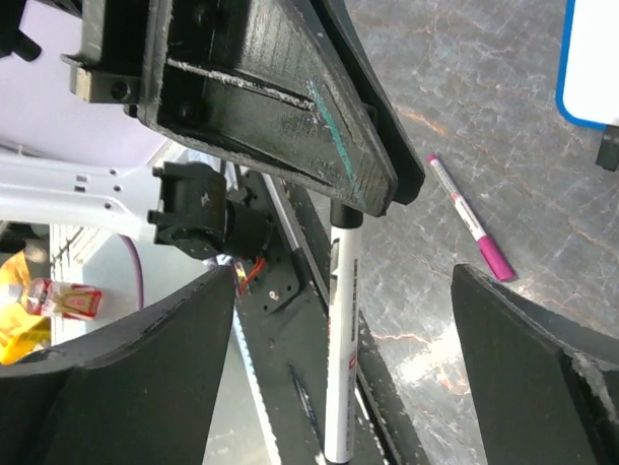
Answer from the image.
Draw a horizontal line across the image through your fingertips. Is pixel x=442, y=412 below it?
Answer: yes
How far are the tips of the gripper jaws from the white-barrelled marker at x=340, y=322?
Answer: 1.7 cm
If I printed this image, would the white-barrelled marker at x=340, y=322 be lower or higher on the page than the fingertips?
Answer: lower
